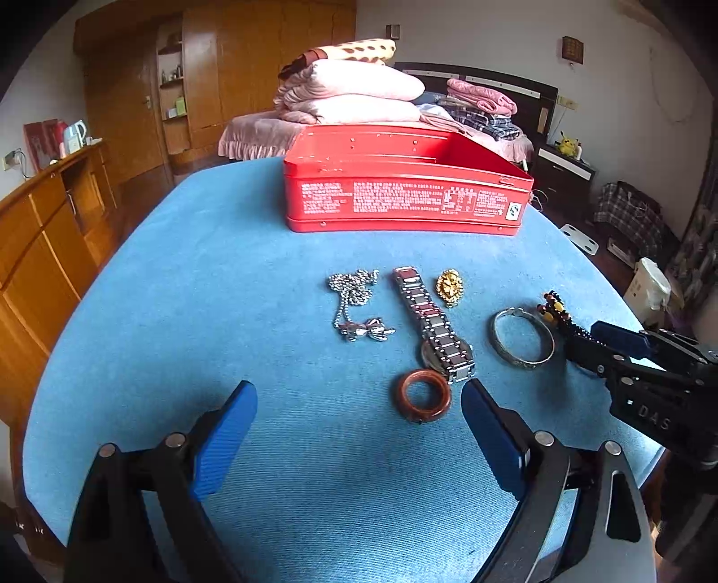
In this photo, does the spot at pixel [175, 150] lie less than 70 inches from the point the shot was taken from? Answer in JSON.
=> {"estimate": false}
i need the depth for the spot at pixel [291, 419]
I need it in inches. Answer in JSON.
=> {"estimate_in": 4.8}
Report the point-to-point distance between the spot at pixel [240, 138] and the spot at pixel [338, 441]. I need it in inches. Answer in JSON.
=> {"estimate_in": 79.2}
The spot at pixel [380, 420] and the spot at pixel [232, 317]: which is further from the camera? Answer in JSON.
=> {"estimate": "spot at pixel [232, 317]"}
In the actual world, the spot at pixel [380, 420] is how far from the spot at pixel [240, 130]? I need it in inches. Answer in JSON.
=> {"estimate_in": 80.0}
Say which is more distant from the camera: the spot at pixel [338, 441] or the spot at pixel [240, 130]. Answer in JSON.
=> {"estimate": "spot at pixel [240, 130]"}
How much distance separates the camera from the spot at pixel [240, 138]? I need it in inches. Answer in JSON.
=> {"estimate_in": 59.5}
